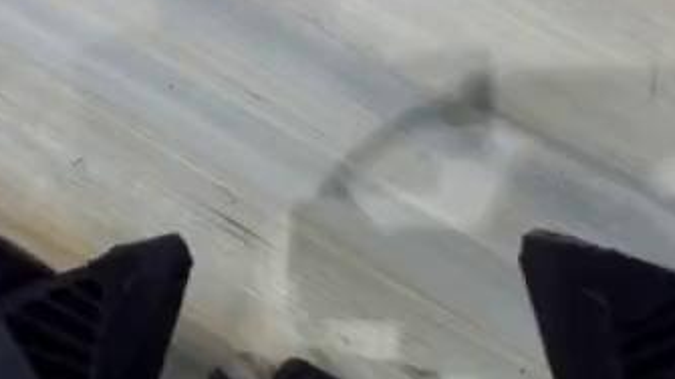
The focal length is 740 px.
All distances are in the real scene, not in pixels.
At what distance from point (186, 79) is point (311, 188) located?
81 mm

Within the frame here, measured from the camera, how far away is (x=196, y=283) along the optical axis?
379 mm

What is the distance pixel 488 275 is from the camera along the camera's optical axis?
0.351m

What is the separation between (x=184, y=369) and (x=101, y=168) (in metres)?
0.113

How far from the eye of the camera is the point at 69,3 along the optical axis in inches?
14.39

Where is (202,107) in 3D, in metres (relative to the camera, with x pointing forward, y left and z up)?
(0.362, 0.066, 0.040)

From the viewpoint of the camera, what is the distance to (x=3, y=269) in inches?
15.17

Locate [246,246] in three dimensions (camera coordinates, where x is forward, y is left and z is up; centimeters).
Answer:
(37.0, 4.5, -2.9)

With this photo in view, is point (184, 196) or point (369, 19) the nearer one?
point (369, 19)

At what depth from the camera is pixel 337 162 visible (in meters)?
0.355

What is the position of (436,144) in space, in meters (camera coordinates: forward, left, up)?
(0.345, -0.046, 0.021)

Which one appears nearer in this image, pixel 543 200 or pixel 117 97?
pixel 543 200

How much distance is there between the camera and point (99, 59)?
1.206 ft

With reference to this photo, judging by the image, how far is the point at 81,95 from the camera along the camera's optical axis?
0.372m

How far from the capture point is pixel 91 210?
382 millimetres

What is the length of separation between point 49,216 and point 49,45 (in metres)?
0.088

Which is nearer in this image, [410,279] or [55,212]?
[410,279]

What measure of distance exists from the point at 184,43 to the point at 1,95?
10.3cm

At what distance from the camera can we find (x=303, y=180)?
0.360m

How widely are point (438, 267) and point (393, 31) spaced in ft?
0.373

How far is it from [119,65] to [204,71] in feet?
0.143
